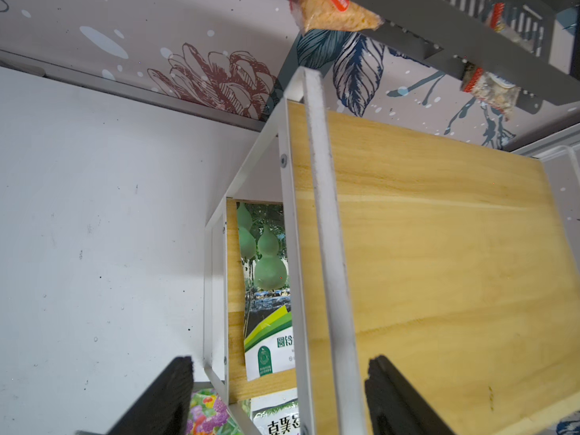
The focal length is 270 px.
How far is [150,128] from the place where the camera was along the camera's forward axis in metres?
0.45

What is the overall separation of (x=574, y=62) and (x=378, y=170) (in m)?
0.33

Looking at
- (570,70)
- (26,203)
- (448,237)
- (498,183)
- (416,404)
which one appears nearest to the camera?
(416,404)

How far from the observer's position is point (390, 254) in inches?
6.40

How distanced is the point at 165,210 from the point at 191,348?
206 millimetres

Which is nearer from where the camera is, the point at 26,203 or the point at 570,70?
the point at 570,70

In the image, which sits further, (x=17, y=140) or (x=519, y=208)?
(x=17, y=140)

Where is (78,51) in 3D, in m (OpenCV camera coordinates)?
(-0.343, -0.252, 0.417)

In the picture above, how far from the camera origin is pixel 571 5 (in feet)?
1.08

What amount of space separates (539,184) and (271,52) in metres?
0.40

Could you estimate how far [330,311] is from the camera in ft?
0.37

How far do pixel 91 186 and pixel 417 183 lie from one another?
1.447 ft

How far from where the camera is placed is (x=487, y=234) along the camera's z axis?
210 mm

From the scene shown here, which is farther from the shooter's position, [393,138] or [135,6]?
[135,6]

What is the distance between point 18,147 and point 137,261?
0.22m

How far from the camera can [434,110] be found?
0.61 metres

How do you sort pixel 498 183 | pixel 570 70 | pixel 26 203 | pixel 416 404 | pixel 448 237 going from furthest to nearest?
pixel 26 203 → pixel 570 70 → pixel 498 183 → pixel 448 237 → pixel 416 404

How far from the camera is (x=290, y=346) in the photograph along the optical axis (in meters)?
0.30

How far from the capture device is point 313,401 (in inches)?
4.87

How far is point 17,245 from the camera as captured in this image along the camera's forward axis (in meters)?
0.34

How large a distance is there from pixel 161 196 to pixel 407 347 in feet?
1.34

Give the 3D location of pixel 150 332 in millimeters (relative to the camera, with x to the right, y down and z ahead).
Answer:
(-203, 156, 382)

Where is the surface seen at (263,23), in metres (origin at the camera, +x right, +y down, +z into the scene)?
(-0.041, -0.278, 0.405)
